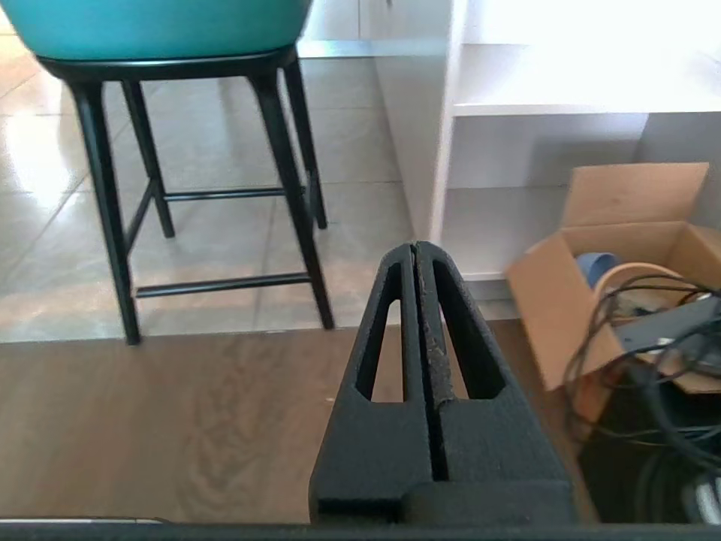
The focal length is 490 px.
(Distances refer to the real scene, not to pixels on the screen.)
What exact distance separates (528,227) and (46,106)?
6.526 ft

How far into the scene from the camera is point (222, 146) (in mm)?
1703

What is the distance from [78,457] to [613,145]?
128.7 cm

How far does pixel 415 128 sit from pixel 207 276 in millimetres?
593

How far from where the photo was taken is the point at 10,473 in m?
0.801

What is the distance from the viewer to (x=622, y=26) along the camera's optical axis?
97.4 cm

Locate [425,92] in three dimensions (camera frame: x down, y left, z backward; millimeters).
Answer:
(-330, -121, -893)

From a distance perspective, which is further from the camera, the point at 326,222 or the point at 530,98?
the point at 326,222

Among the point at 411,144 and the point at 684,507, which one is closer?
the point at 684,507

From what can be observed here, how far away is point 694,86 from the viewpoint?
783 mm

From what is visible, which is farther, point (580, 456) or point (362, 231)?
point (362, 231)

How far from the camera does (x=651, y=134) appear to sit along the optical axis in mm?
1103

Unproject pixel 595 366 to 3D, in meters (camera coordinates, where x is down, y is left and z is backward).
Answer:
(0.136, -0.335, -0.675)

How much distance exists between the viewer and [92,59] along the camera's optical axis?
0.653 metres

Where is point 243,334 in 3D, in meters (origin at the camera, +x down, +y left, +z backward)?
(0.135, 0.243, -1.021)

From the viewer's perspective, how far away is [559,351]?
742 mm

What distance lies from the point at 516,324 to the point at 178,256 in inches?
32.68

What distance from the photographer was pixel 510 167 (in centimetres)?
118.4

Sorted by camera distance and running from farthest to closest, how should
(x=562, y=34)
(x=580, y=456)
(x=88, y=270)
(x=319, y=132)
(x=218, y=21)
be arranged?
(x=319, y=132), (x=88, y=270), (x=562, y=34), (x=580, y=456), (x=218, y=21)

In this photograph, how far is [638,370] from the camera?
0.618 meters

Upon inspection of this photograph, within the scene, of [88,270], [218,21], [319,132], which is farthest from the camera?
[319,132]

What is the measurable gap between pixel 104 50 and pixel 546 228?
880mm

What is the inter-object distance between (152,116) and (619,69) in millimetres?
1667
